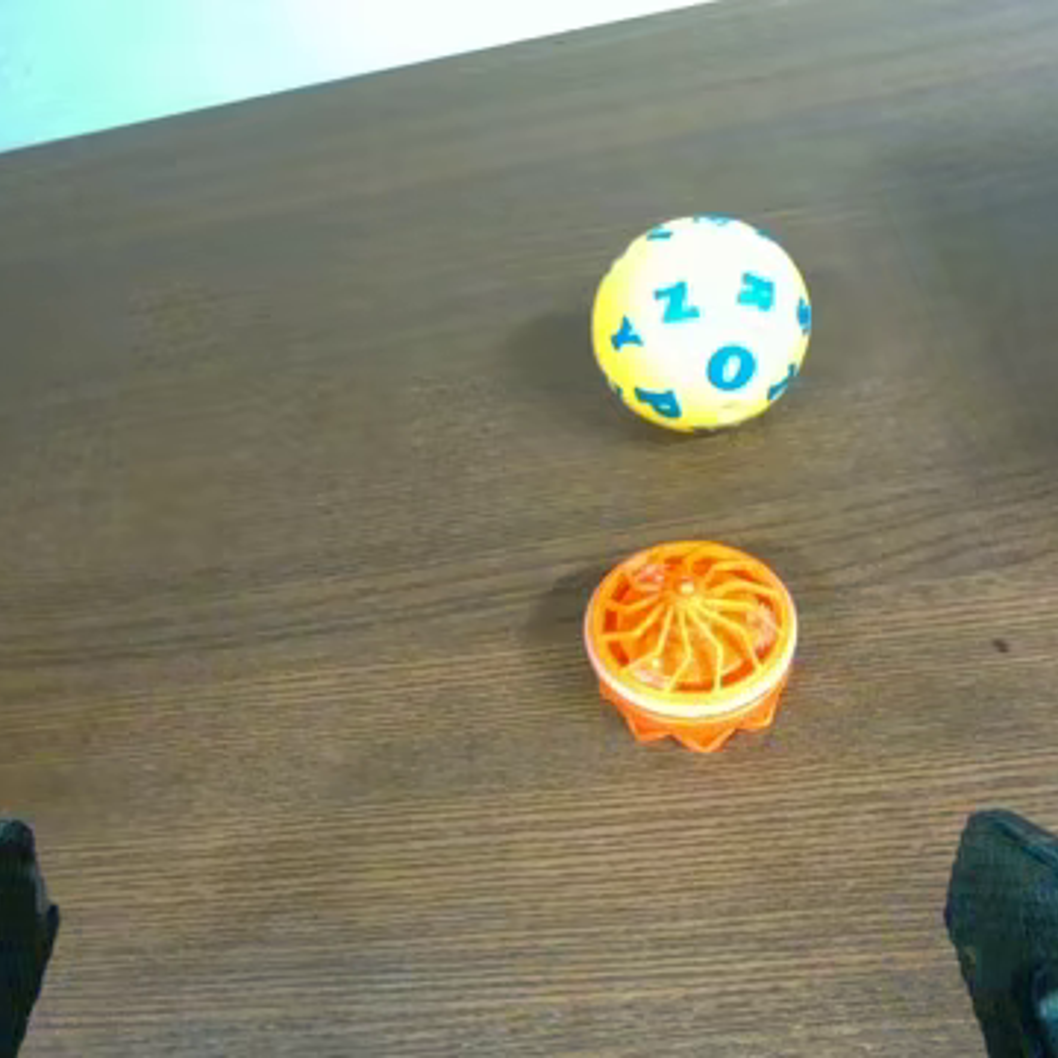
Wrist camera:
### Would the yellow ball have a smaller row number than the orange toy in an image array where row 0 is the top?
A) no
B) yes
B

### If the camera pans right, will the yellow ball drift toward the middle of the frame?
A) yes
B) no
A

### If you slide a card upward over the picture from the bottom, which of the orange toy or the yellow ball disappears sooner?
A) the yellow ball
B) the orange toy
B

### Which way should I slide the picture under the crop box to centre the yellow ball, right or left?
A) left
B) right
A

